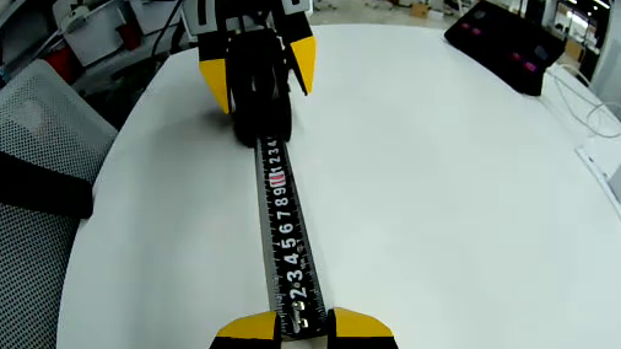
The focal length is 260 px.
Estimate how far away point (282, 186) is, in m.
0.174
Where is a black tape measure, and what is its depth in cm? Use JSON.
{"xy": [300, 309], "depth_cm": 11.6}
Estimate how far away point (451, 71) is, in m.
0.297
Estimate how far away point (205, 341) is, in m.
0.118
